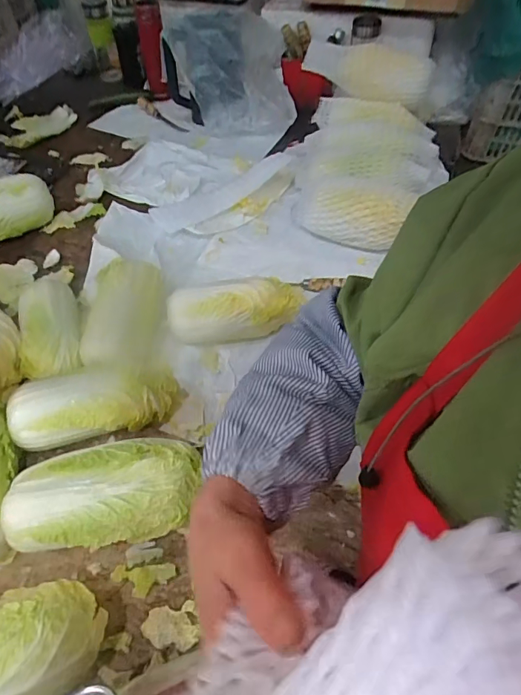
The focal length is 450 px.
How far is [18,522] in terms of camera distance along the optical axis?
43.5 cm

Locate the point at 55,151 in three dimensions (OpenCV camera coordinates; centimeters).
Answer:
(-47.5, -45.3, 103.4)

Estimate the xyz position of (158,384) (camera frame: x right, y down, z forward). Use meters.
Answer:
(-0.134, 0.049, 0.586)

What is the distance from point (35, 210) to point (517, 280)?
0.871m

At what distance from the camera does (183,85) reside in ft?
3.551

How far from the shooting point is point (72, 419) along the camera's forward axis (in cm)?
51.9

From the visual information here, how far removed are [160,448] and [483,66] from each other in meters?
1.165

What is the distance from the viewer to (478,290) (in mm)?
231

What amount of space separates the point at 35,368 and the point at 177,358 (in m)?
0.190

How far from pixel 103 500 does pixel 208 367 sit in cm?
25.6

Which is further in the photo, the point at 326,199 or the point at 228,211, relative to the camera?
the point at 228,211

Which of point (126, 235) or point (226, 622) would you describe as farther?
point (126, 235)

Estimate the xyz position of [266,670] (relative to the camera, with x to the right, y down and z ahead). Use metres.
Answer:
(0.002, 0.136, 0.187)

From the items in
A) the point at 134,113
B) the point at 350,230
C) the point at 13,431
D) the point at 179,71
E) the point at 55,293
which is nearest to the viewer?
the point at 13,431

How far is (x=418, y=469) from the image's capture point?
0.692 ft

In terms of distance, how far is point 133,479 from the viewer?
1.483ft

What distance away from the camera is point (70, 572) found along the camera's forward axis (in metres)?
0.473

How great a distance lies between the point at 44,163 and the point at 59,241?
304 millimetres

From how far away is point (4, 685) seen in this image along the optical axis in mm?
348

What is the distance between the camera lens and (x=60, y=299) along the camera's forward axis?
2.104ft

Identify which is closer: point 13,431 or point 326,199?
point 13,431

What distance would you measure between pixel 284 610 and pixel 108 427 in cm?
39.4

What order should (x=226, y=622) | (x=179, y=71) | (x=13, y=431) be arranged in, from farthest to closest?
(x=179, y=71) → (x=13, y=431) → (x=226, y=622)
